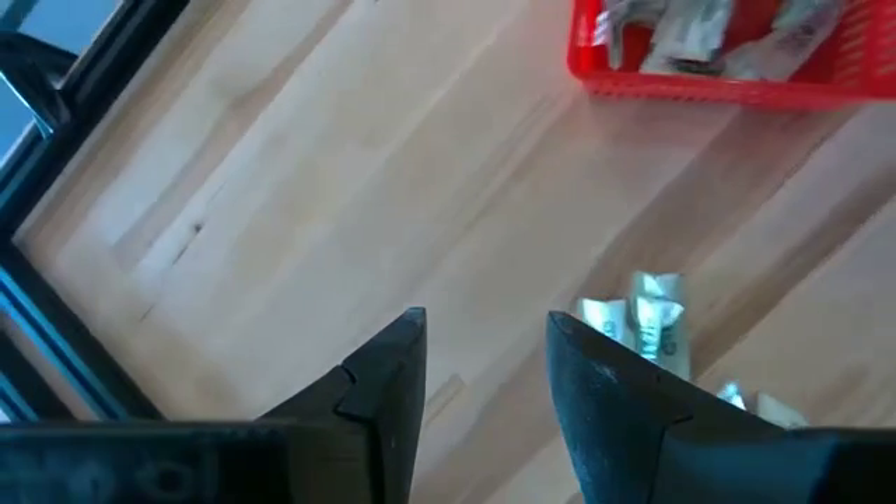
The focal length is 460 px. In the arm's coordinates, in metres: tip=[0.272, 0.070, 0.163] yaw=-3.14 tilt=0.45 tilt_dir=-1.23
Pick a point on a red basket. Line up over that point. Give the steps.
Red basket: at (847, 53)
Spot straight below the gripper: (513, 307)
Offset right in the image ≈ 0.172 m
Offset up in the image ≈ 0.130 m
Image right, in the arm's axes = (cos(yaw), sin(yaw)) = (cos(-3.14), sin(-3.14)) = (-1.000, -0.002)
Image up, in the arm's axes = (-sin(yaw), cos(yaw)) = (0.002, -1.000)
Move = offset right × image right + offset up × image up = 0.172 × (-1.000, -0.002) + 0.130 × (0.002, -1.000) = (-0.172, -0.130) m
Goal = tip + move = (0.272, 0.070) + (-0.172, -0.130) = (0.100, -0.060) m
Length of the move = √((-0.172)² + (-0.130)²) = 0.216 m
Already lined up (within 0.02 m)? 0.216 ≥ 0.02, so no
